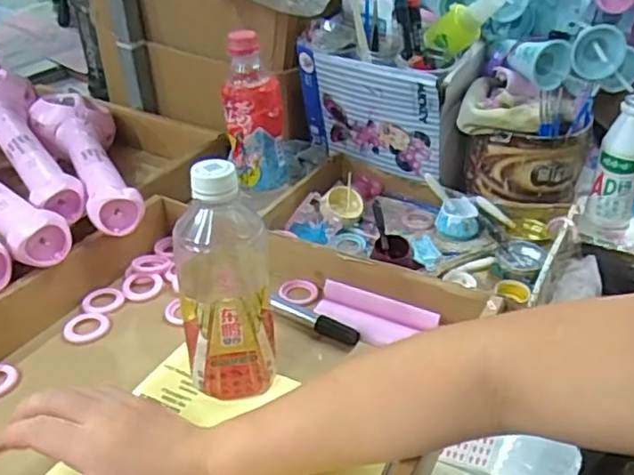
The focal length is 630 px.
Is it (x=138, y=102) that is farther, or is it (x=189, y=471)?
(x=138, y=102)

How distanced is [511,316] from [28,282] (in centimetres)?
40.8

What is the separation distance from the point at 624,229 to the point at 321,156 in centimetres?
36.0

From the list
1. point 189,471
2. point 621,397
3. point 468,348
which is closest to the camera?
point 621,397

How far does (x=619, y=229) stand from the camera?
697mm

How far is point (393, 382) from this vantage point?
0.372 m

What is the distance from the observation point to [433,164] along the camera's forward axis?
701mm

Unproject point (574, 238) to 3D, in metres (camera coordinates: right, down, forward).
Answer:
(0.250, 0.001, 0.601)

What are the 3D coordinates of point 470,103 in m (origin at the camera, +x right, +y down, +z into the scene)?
(0.160, -0.140, 0.653)

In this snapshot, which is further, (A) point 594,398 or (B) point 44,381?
(B) point 44,381

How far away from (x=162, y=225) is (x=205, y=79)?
210 millimetres

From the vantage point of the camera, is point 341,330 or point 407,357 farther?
point 341,330

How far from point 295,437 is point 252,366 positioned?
0.320ft

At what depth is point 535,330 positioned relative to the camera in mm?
335

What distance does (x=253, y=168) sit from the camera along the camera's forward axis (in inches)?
26.65

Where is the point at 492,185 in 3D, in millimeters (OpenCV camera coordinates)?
(194, -58, 690)

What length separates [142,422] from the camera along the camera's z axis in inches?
16.46

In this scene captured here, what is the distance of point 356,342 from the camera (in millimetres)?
546

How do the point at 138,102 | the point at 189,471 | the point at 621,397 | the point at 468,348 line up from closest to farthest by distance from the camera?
the point at 621,397 → the point at 468,348 → the point at 189,471 → the point at 138,102

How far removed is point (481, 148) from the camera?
0.681 metres

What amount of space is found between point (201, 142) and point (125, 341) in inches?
12.54

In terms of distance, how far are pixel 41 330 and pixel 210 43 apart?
1.269ft

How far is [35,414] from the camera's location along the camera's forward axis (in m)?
0.401
